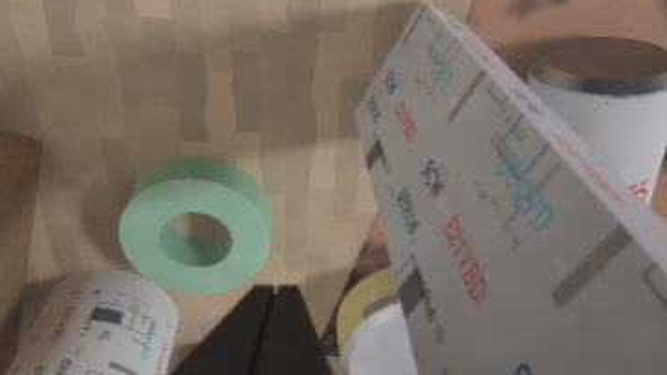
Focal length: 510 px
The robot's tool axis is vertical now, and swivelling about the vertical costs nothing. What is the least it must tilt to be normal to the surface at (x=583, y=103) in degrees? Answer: 41
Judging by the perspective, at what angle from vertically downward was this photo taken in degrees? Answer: 33
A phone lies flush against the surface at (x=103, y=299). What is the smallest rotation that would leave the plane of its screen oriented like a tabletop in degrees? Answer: 90
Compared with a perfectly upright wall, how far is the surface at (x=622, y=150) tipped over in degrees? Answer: 83
